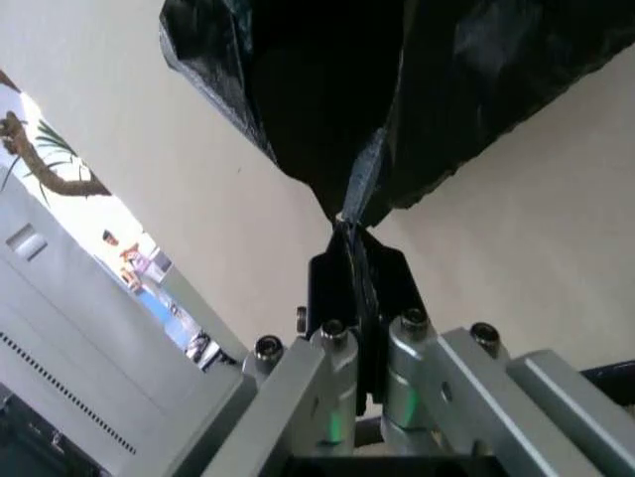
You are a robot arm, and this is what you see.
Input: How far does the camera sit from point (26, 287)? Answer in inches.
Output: 36.9
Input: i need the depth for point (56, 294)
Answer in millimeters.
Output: 980
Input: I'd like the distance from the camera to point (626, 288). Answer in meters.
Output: 0.343
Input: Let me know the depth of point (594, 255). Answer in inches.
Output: 13.3
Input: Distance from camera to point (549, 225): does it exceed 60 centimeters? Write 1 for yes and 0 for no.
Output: 0
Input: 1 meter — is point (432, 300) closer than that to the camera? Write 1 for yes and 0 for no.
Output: 1
